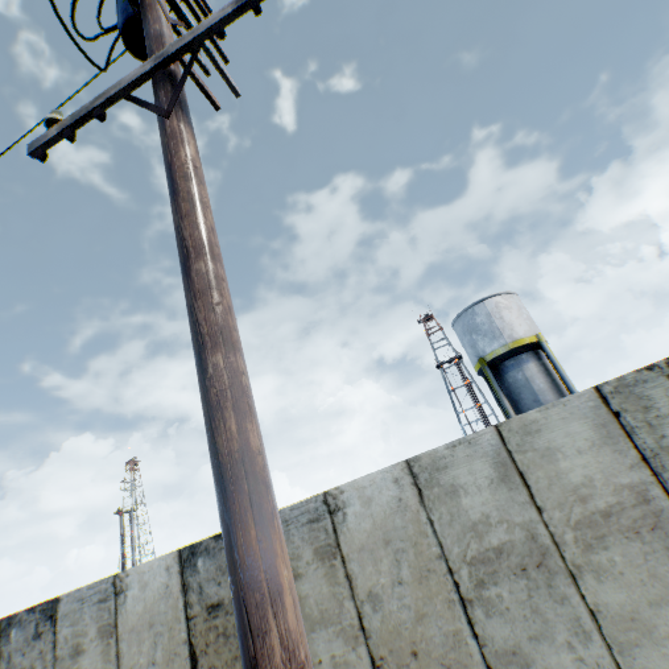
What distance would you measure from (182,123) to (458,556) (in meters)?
5.21

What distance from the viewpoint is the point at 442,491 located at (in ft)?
17.6

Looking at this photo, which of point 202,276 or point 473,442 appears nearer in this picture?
point 202,276

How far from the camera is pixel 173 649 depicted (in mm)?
5977

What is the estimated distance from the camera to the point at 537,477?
5063 millimetres

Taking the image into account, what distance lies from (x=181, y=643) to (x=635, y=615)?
5.45 meters

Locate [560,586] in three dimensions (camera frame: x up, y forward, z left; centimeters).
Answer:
(-262, 469, -235)

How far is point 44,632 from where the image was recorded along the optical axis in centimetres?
681

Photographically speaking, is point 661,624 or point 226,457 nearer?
point 226,457

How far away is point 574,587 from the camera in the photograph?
464cm

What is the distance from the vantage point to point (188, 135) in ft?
8.09

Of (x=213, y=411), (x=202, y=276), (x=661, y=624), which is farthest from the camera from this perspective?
(x=661, y=624)

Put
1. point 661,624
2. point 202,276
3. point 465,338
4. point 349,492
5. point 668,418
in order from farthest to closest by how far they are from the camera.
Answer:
point 465,338, point 349,492, point 668,418, point 661,624, point 202,276

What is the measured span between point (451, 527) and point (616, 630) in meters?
1.70

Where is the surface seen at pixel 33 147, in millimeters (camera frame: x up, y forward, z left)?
(1379, 2944, 2211)

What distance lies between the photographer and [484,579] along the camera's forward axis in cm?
494

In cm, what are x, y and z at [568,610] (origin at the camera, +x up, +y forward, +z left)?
(-281, 461, -238)

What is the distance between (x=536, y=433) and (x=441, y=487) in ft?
4.31

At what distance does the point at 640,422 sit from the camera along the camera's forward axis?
4869 millimetres

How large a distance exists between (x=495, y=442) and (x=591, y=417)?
1106 mm

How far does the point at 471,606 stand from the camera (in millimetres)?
4914

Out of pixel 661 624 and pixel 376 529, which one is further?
pixel 376 529

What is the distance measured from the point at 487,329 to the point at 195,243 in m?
23.0
